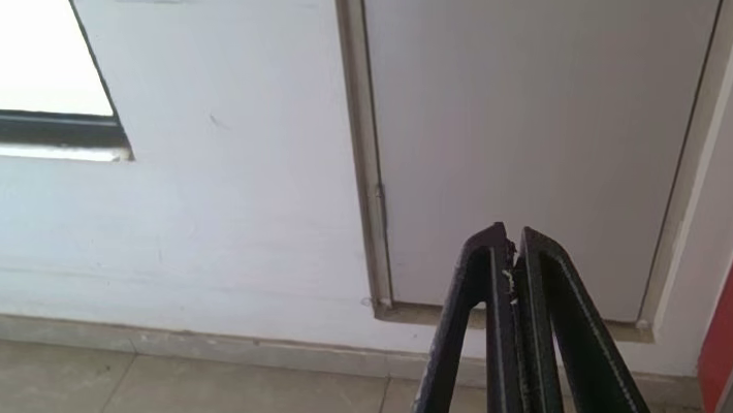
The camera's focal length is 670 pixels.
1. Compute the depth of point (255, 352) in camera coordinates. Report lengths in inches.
59.3 inches
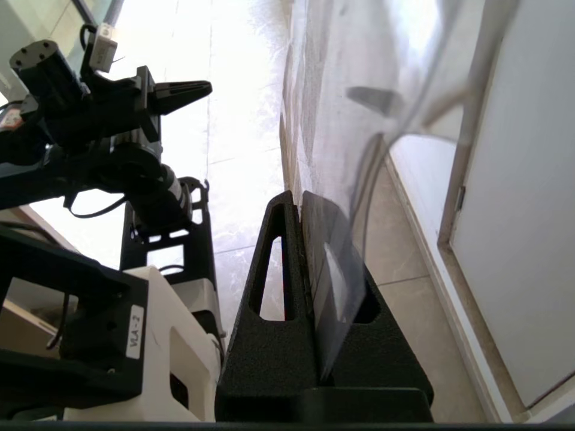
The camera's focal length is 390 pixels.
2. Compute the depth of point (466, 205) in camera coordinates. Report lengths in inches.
43.0 inches
